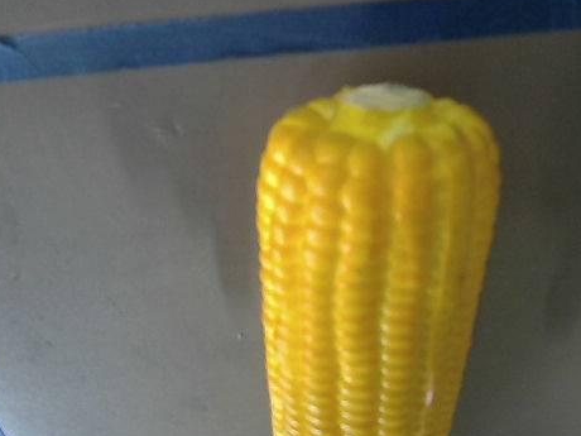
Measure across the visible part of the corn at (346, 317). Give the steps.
True size ≈ 4.7 cm
Edge pixels: (263, 317), (474, 317)
Size in pixels = 474 − 263 = 211 px
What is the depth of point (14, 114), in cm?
13.0
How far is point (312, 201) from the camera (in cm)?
10.7
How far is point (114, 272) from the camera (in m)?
0.15
